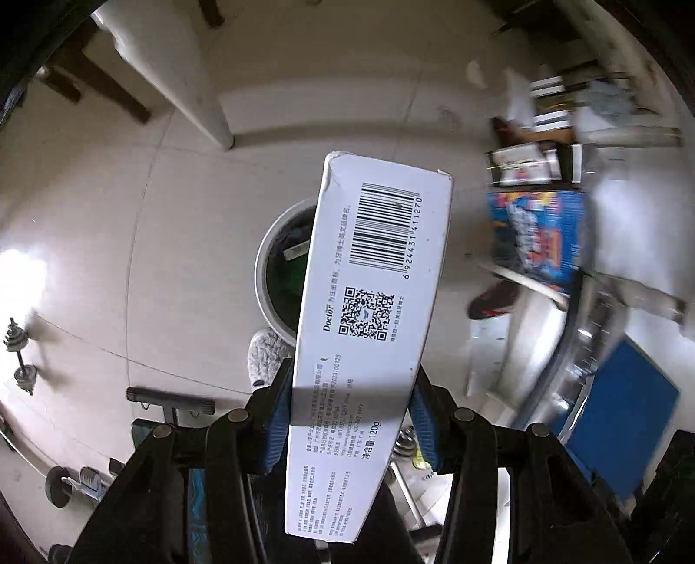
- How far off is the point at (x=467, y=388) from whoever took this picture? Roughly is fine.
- The point at (x=467, y=388) sits about 86 cm away.
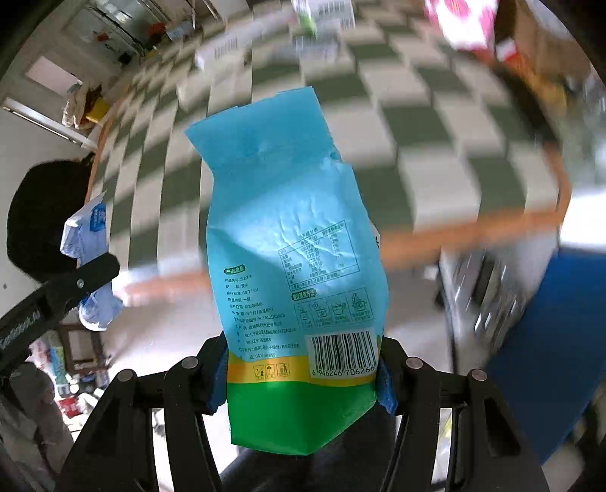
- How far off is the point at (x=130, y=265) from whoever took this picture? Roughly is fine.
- The point at (x=130, y=265) sits about 25 cm away.
